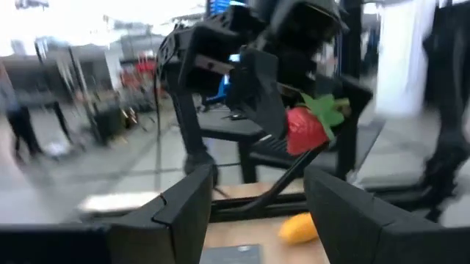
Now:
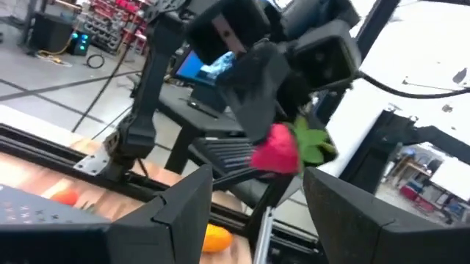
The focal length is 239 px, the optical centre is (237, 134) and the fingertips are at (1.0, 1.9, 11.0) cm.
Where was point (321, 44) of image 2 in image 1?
[291, 16]
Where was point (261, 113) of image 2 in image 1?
[271, 110]
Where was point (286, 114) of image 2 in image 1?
[301, 89]
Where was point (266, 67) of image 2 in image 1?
[256, 70]
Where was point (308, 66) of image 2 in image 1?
[292, 38]
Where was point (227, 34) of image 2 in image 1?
[211, 65]
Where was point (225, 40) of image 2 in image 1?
[213, 70]
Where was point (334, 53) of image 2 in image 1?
[307, 15]
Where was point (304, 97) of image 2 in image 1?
[308, 64]
